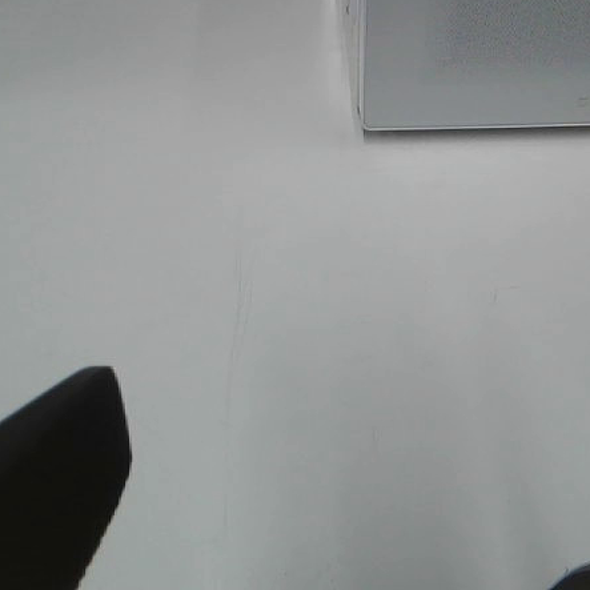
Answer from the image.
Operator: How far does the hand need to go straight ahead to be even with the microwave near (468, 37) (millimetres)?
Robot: 383 millimetres
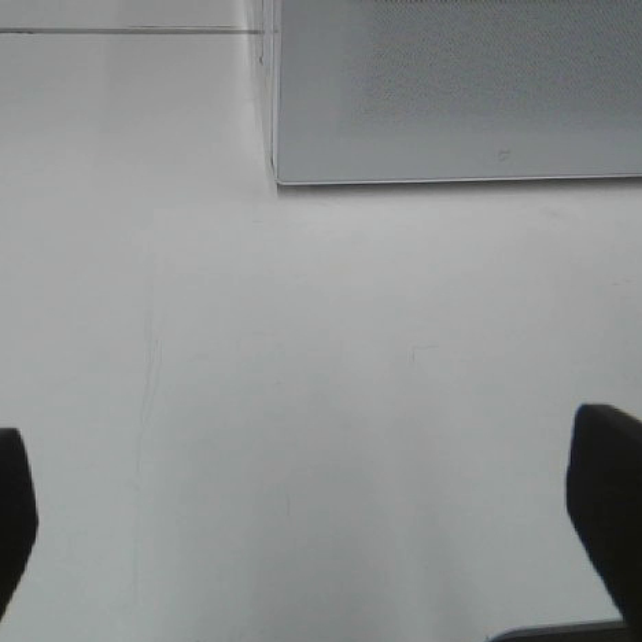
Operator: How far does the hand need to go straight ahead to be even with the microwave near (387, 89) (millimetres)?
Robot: 383 millimetres
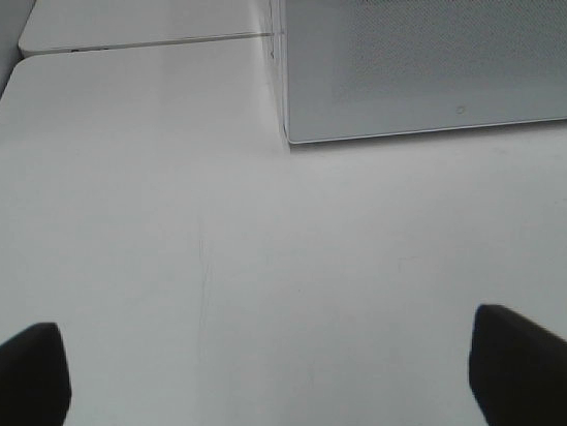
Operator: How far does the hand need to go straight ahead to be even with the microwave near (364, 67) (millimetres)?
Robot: 385 millimetres
